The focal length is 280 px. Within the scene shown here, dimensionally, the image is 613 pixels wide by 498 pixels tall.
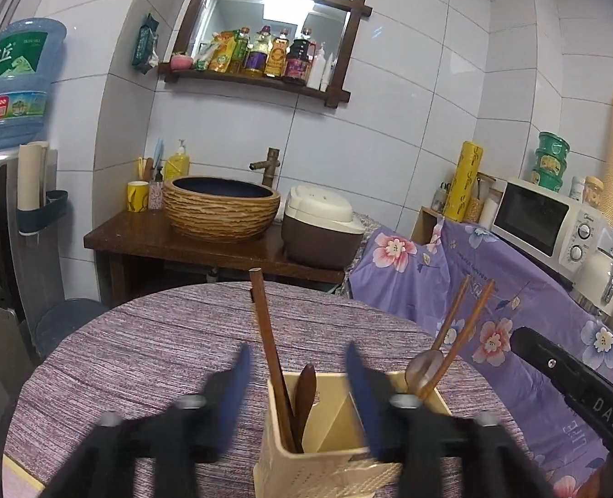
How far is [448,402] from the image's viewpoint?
374 mm

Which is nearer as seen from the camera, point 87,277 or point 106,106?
point 106,106

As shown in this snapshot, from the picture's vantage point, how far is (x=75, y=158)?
1.945ft

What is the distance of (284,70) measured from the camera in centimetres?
88.6

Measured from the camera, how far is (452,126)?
1151 millimetres

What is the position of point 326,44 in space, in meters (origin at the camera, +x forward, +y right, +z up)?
(0.954, 0.090, 0.872)

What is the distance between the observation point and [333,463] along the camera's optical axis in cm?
13.8

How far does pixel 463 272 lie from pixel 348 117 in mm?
771

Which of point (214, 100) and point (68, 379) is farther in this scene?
point (214, 100)

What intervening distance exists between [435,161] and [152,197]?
4.093 ft

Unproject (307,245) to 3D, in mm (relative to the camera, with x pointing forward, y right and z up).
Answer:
(745, 2, 9)

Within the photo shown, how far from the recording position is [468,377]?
1.432ft

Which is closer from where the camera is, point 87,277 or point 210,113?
point 87,277

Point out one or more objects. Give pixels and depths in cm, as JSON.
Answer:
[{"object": "tabletop", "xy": [138, 359], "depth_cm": 32.1}, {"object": "caddy", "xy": [321, 478], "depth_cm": 15.0}]

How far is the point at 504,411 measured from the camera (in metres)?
0.357

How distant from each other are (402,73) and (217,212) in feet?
3.338

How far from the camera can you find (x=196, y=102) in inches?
37.65

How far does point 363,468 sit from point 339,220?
61.9 cm
